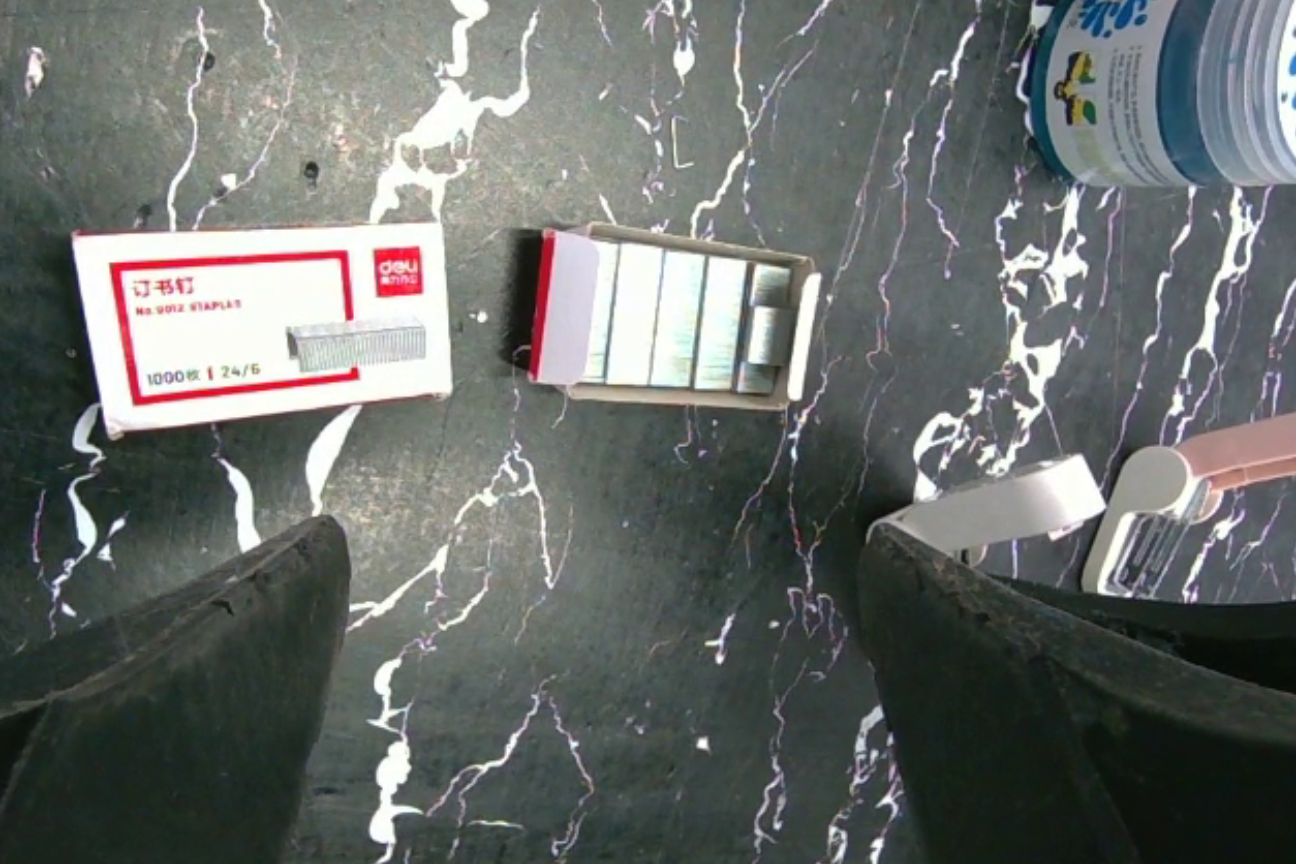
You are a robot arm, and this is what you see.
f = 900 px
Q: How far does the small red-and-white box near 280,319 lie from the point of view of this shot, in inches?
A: 6.9 inches.
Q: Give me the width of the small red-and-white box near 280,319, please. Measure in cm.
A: 3.6 centimeters.
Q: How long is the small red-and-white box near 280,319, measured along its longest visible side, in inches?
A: 2.6 inches.
